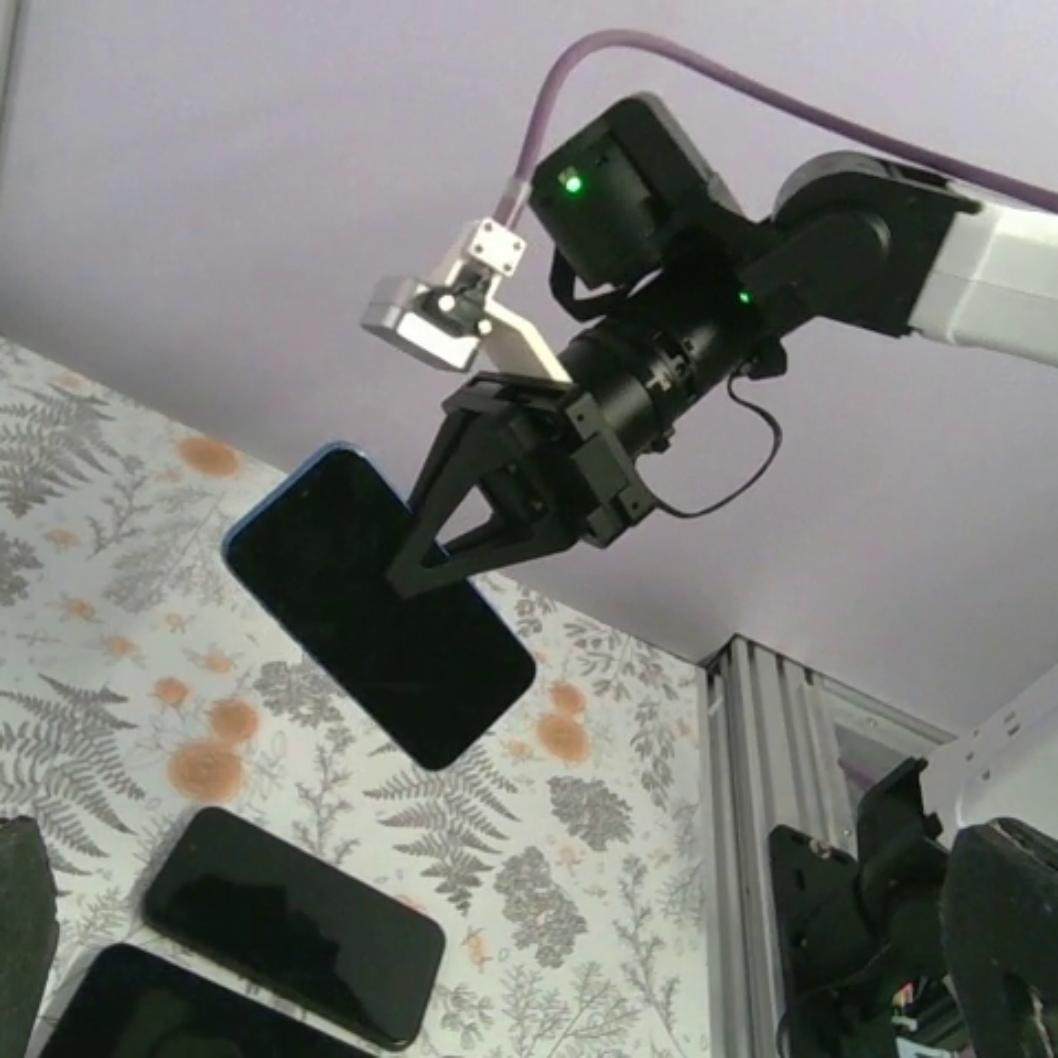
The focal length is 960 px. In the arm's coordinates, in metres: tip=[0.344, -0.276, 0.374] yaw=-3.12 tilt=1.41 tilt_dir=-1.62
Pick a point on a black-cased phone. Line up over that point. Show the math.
Black-cased phone: pixel (150, 1012)
Going straight down, the gripper lands: below the image
Gap right in the image ~ -0.010 m
Gap up in the image ~ 0.157 m
Image right, in the arm's axes = (cos(yaw), sin(yaw)) = (cos(-3.12), sin(-3.12)) = (-1.000, -0.022)
Image up, in the arm's axes = (-sin(yaw), cos(yaw)) = (0.022, -1.000)
Move = gap right * image right + gap up * image up = -0.010 * (-1.000, -0.022) + 0.157 * (0.022, -1.000) = (0.013, -0.157) m
Goal = tip + move = (0.344, -0.276) + (0.013, -0.157) = (0.357, -0.433) m
Distance to move = sqrt(0.013**2 + (-0.157)**2) = 0.158 m
Already lined up (within 0.02 m)? 0.158 >= 0.02, so no
